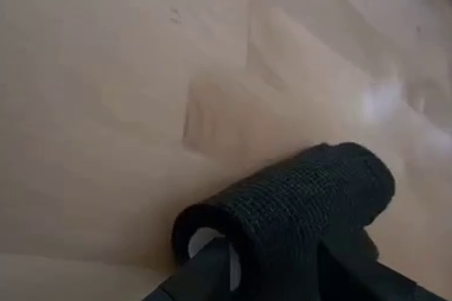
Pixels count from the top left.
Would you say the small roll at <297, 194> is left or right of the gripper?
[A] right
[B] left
[A] right

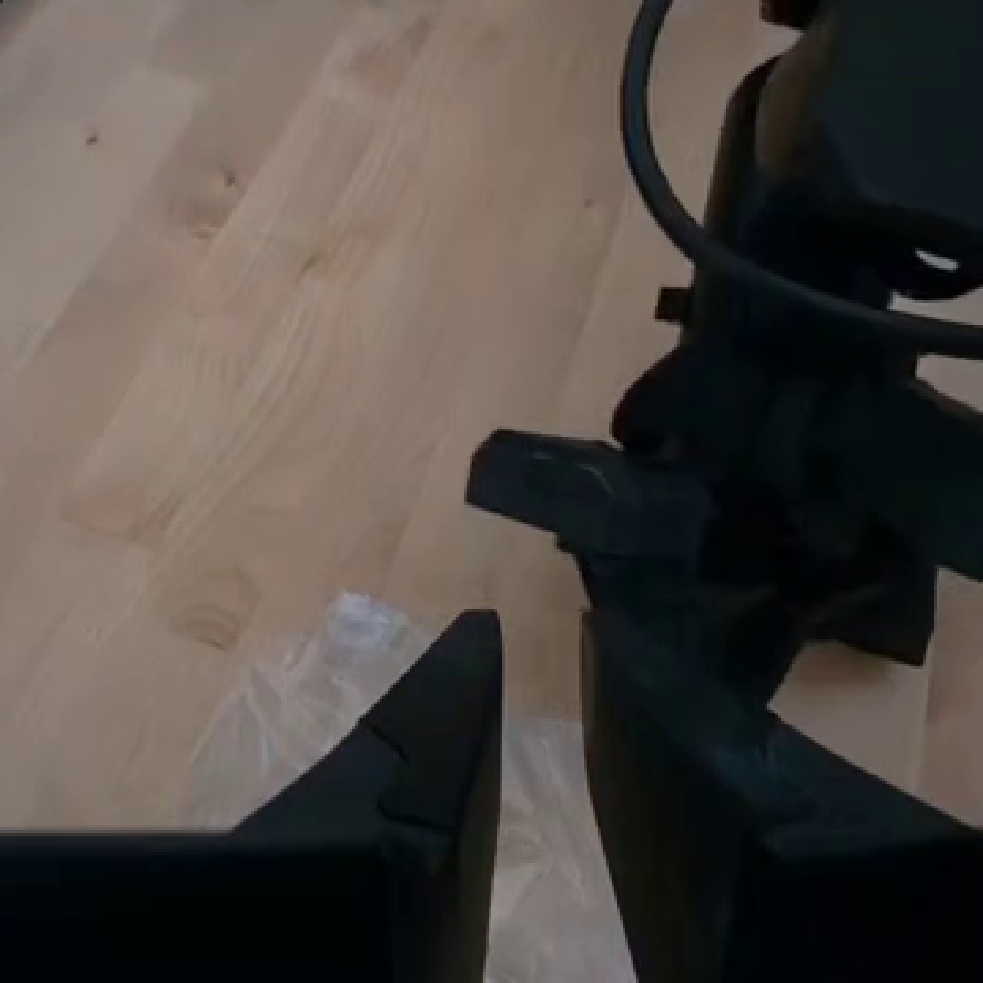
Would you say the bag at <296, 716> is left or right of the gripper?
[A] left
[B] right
[A] left

